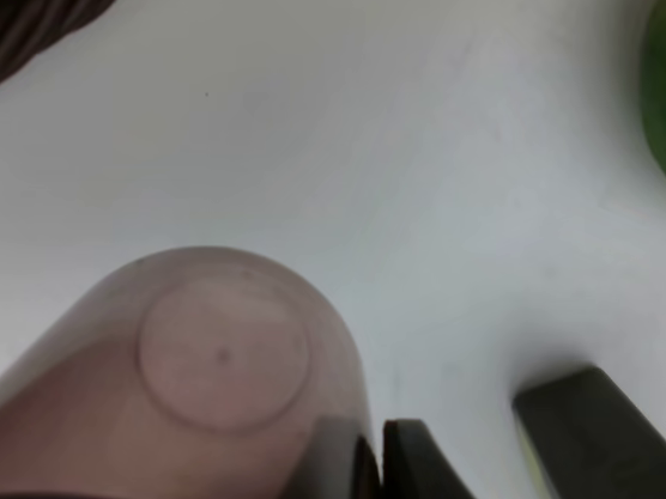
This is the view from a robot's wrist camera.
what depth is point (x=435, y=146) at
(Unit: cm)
21.0 cm
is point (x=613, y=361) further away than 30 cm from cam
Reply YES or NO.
NO
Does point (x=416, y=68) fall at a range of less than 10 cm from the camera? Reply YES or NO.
NO
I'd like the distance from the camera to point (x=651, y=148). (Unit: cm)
20.0 cm
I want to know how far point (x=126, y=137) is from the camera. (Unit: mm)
208 mm
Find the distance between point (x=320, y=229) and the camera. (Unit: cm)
21.6 cm
